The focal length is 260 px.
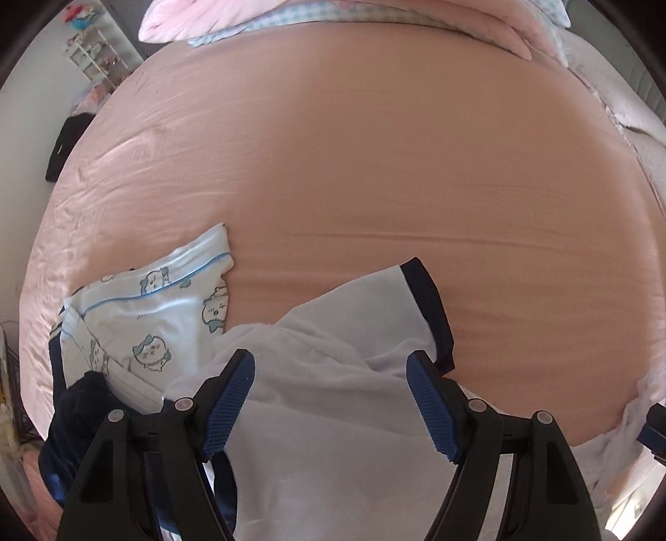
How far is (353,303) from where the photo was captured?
0.15 metres

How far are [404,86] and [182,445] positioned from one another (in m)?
0.34

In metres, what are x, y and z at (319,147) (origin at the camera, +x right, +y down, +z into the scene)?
(-0.009, -0.118, 0.200)

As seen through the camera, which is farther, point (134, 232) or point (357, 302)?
point (134, 232)

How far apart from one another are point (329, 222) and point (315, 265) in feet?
0.11

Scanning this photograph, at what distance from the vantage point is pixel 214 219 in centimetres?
18.5

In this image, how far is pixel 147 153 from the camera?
0.22 m

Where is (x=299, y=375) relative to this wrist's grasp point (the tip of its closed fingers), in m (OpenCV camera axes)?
(-0.018, 0.019, 0.013)

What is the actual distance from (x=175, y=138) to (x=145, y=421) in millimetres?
288

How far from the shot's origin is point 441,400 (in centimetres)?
7.5

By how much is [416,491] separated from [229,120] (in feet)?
1.21

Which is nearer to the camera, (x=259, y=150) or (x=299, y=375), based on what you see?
(x=299, y=375)

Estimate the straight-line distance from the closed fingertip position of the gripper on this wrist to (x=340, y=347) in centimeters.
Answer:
1.6

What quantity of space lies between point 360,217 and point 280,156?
0.298ft

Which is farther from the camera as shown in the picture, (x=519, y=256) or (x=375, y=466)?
(x=519, y=256)

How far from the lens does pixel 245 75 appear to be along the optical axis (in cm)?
23.9

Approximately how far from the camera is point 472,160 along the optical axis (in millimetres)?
192

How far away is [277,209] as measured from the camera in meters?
0.19

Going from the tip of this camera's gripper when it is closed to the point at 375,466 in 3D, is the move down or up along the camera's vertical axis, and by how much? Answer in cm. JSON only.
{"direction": "down", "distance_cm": 8.2}

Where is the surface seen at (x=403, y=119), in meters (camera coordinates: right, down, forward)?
(0.072, -0.160, 0.206)

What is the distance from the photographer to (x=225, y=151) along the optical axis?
206mm

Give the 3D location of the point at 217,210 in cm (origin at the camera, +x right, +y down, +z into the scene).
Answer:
(-9.1, -5.9, 18.8)

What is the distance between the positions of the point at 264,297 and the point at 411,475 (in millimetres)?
159

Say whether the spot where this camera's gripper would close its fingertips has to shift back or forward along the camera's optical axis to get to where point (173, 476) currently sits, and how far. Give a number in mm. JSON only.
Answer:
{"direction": "back", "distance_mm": 90}

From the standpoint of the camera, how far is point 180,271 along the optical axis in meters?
0.17
